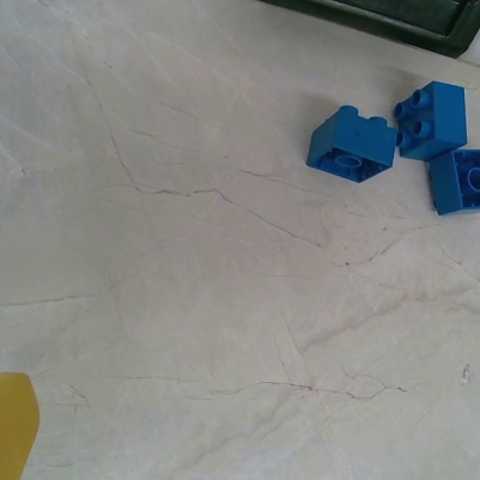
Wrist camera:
### Is the tool tip left of the black bin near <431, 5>?
Yes.

### Is the studs-up blue brick near <351, 146> leftward or rightward of the gripper?
Right.

### What is the Euclidean distance from the gripper fingertips to the blue lego near <466, 176>? A rough figure will do.
Roughly 8 inches.

